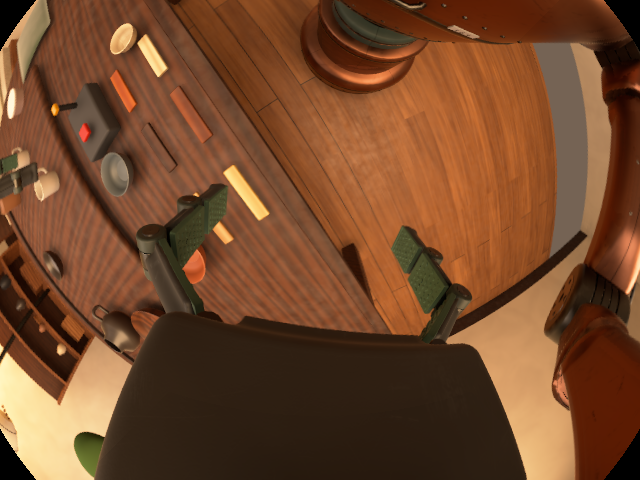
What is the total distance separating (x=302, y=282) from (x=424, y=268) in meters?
0.466

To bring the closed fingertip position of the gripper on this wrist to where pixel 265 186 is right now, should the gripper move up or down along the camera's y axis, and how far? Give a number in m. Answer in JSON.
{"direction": "up", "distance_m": 0.093}

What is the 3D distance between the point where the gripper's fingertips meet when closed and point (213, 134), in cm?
35.2

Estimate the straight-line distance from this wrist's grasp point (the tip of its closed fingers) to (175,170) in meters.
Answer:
0.418

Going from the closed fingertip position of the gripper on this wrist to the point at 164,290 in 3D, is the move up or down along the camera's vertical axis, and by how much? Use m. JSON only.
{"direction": "down", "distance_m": 0.036}

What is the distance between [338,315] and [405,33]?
2.446 feet

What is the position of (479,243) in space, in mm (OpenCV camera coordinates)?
(1236, 27, 1432)

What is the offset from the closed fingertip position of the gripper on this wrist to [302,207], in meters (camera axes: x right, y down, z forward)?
(-0.033, -0.052, 0.299)

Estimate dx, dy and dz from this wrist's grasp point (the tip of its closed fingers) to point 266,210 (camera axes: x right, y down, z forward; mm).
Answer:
(-109, -45, 289)

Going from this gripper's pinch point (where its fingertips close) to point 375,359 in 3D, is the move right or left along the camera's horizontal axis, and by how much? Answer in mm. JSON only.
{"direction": "right", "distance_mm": 16}

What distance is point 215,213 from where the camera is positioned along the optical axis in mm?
140

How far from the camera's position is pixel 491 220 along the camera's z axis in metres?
1.329

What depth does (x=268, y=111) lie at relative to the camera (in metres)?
0.978

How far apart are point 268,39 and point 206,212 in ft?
3.869

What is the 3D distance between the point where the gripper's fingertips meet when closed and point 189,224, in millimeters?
93

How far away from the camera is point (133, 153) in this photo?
37.3cm

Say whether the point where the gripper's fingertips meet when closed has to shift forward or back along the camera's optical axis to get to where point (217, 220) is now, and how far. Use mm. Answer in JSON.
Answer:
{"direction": "back", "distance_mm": 23}

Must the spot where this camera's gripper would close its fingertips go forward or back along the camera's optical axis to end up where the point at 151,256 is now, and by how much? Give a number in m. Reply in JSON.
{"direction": "back", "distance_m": 0.089}

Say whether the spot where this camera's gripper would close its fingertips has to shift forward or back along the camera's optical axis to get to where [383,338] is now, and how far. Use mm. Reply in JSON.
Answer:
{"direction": "back", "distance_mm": 112}

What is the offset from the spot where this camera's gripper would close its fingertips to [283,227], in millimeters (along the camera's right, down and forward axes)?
(-77, -11, 322)
